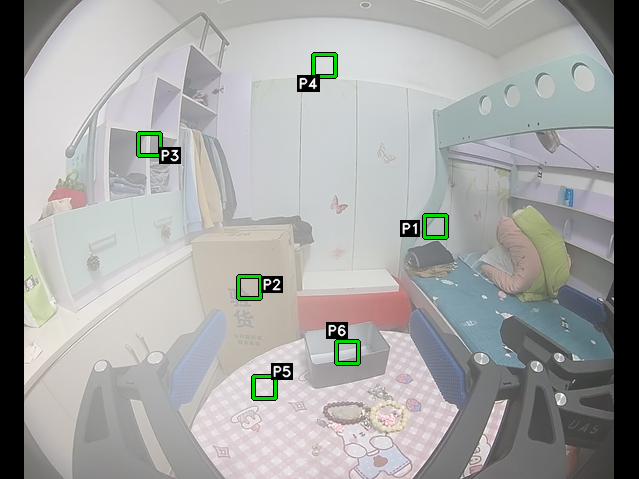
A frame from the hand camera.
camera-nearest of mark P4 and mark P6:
mark P6
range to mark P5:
35.8 cm
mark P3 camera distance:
71.0 cm
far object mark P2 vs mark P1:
mark P1
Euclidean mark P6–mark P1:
155.1 cm
